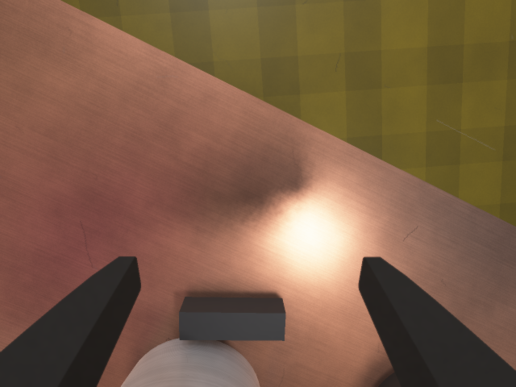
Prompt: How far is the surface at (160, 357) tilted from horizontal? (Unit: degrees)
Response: 84

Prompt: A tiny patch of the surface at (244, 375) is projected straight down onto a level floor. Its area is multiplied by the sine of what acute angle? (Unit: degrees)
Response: 6

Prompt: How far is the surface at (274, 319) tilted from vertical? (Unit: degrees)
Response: 90

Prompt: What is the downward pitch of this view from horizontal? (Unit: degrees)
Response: 80

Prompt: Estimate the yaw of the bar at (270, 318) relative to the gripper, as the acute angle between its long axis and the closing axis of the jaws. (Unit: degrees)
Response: 1

